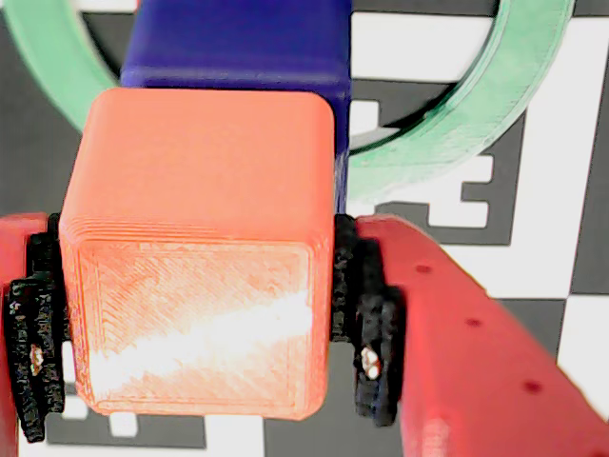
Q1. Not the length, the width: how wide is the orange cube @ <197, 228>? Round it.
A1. roughly 5 centimeters

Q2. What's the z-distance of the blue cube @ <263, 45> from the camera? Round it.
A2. The depth is 13 centimeters.

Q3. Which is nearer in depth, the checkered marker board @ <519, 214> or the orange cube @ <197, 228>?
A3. I'd say the orange cube.

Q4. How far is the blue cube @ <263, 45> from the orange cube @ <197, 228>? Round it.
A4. Somewhere around 5 centimeters.

